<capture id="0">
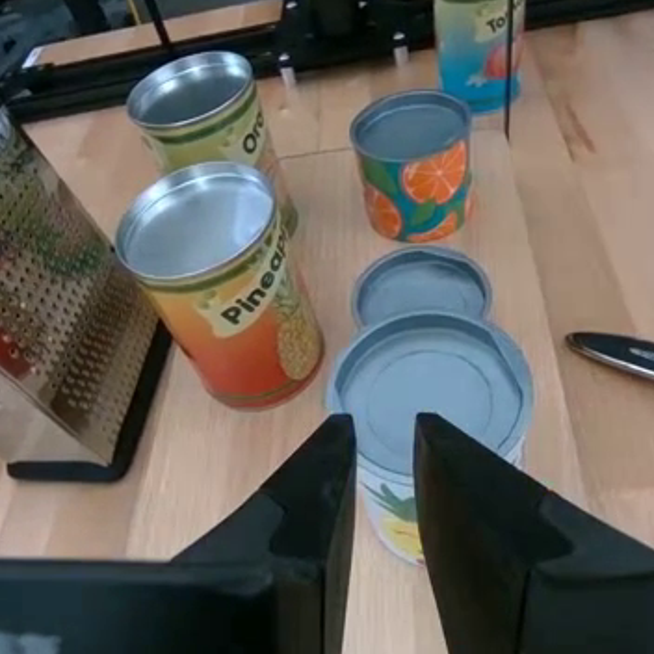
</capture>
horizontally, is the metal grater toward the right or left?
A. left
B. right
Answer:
A.
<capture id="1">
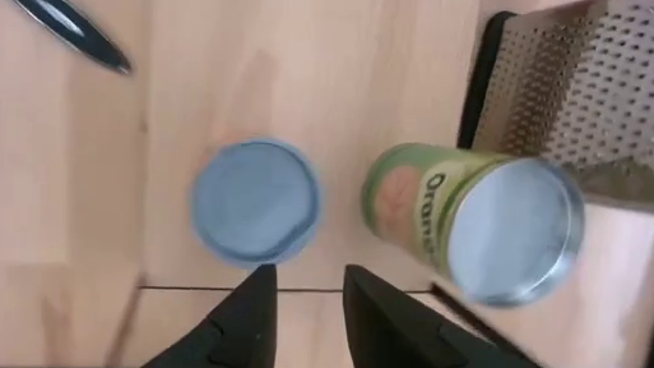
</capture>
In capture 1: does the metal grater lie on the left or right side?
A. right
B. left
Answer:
A.
